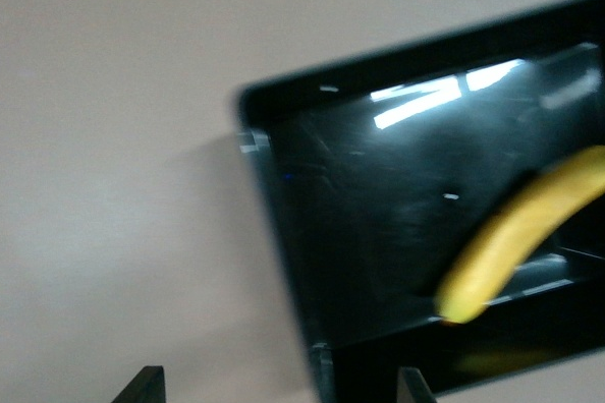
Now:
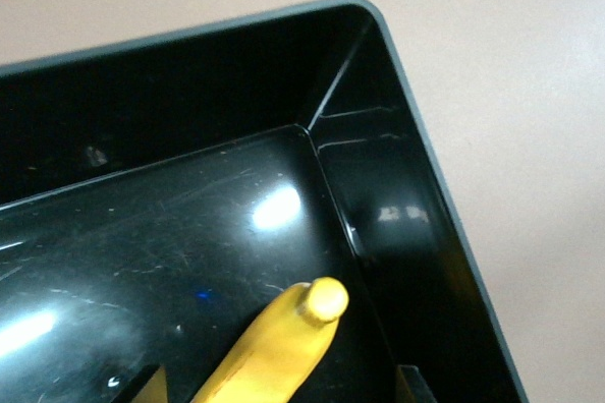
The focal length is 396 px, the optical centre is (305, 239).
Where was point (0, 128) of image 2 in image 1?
[473, 43]
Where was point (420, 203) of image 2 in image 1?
out of view
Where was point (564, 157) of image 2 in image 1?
out of view
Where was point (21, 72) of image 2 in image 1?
[526, 17]
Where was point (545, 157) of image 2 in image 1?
out of view
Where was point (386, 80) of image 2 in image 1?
out of view
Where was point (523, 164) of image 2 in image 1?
out of view
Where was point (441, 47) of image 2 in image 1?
out of view
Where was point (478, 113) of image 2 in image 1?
out of view
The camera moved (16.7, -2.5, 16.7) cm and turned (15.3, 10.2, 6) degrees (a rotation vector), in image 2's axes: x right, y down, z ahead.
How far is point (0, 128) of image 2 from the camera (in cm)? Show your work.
Same point in image 1: (473, 43)
Lens distortion: small
Corrected for the turn = (473, 43) rotated by (-15.3, -10.2, -6) degrees = (371, 158)
Parallax in x = 371 - 0 = 371 px
Pixels from centre = 371 - 305 = 66 px
Depth = (focal length * move right - pixels from centre * move ahead) / parallax = (396 * 16.7 - 66 * 16.7) / 371 = (6613.2 - 1102.2) / 371 = 5511 / 371 = 14.9 cm
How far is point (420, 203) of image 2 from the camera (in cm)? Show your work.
Same point in image 1: out of view, so can't triangulate
Depth by eye: about 16.7 cm
